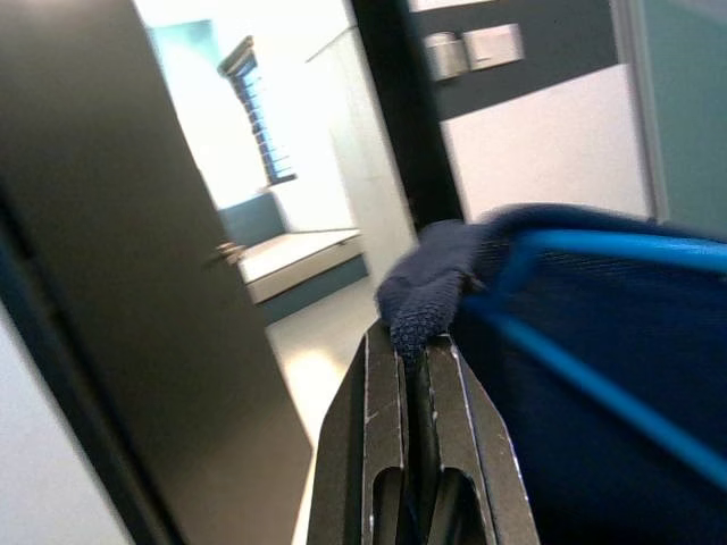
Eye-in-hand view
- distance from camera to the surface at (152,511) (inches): 31.6
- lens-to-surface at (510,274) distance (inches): 4.4
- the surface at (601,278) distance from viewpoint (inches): 4.2
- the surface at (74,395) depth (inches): 27.2
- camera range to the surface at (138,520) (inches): 29.6
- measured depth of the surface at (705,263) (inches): 3.7
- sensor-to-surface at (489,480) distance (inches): 2.6
